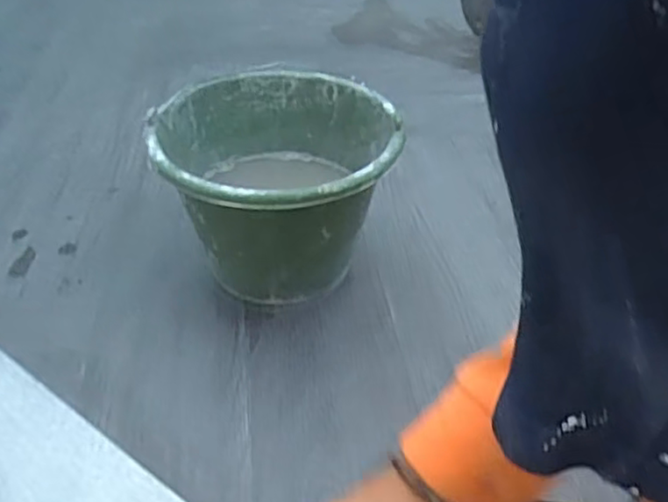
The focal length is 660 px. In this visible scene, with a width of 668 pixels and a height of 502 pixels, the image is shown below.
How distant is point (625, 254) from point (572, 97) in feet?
0.136

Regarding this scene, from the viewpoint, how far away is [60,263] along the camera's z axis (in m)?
0.754

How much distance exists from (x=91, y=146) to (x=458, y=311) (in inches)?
24.09

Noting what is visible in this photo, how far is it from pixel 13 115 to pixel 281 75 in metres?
0.663

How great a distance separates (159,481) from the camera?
53.2 cm

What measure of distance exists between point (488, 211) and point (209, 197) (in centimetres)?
39.3

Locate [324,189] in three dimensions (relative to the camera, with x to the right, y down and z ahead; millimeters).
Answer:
(-8, -53, 567)

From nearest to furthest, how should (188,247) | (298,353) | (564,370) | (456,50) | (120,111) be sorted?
1. (564,370)
2. (298,353)
3. (188,247)
4. (120,111)
5. (456,50)

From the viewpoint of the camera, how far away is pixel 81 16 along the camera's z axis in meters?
1.506

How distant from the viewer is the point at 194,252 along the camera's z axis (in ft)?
2.543

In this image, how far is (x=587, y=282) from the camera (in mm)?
182

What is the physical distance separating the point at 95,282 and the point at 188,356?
6.33 inches

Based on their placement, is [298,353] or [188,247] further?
[188,247]

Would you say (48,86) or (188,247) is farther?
(48,86)

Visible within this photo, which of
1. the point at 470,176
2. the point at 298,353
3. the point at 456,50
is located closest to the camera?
the point at 298,353

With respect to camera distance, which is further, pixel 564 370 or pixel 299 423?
pixel 299 423

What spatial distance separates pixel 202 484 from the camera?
0.532m

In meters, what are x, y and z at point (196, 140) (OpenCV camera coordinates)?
(-0.153, -0.123, 0.738)

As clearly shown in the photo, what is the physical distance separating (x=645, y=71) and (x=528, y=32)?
0.110 feet

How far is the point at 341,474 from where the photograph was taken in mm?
544

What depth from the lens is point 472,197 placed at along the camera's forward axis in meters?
0.869

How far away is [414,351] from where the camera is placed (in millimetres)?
647

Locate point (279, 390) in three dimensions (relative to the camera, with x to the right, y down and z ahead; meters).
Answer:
(-0.050, 0.129, 0.608)
